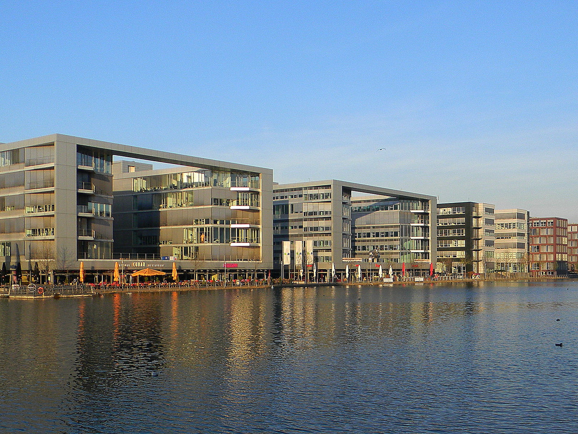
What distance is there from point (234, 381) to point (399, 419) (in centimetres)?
878

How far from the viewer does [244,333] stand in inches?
1904

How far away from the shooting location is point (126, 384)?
98.8 feet

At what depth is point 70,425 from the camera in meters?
23.6

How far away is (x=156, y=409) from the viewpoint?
85.2 ft

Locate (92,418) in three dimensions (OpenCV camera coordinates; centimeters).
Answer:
(-684, 703, 2460)

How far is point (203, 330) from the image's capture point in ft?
164

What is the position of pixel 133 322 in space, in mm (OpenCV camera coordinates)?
(-12363, 8383, 56267)

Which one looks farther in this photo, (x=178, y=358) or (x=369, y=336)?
(x=369, y=336)

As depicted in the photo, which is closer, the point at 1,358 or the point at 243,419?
the point at 243,419

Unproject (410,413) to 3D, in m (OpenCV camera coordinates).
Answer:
(4.36, 7.06, 25.73)

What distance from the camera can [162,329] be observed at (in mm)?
50658

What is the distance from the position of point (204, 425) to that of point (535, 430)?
10.9 m

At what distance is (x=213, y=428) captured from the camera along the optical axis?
77.2 ft

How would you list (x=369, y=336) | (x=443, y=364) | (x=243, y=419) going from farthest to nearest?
(x=369, y=336) → (x=443, y=364) → (x=243, y=419)

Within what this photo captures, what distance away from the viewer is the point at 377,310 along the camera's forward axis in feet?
236

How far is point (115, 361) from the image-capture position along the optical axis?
35.7 metres

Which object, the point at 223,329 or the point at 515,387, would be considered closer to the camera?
the point at 515,387

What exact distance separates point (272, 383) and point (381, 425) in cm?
766

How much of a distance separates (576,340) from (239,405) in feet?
92.4

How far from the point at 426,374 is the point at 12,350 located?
896 inches

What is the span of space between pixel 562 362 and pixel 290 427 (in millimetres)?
19124

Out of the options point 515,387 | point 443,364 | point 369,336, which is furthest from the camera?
point 369,336
